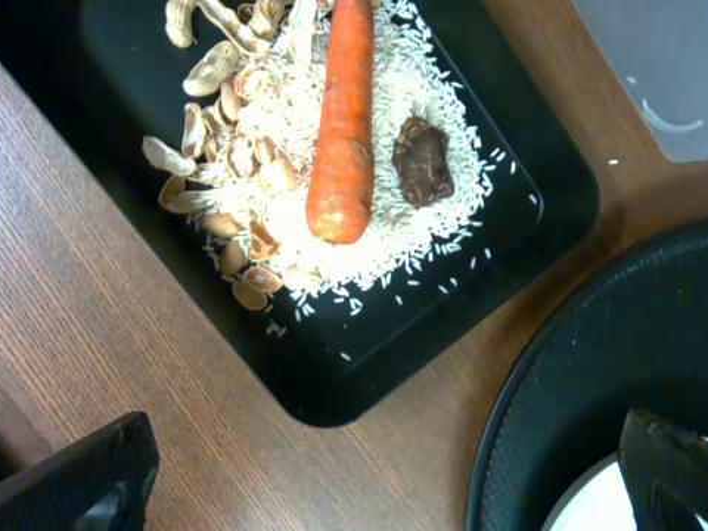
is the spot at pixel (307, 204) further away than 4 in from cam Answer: yes
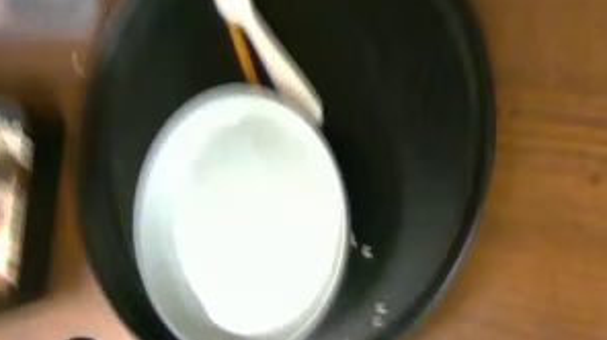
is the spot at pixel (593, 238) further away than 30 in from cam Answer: no
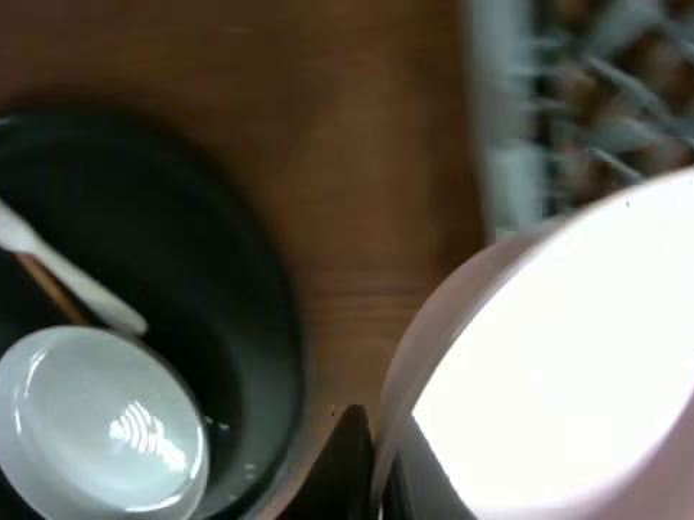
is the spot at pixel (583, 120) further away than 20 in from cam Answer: no
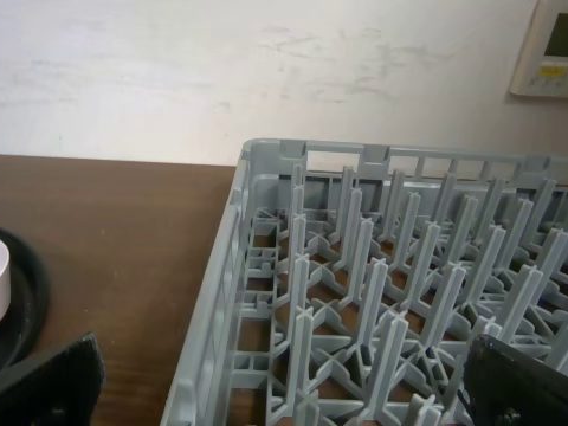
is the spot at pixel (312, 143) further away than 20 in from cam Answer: no
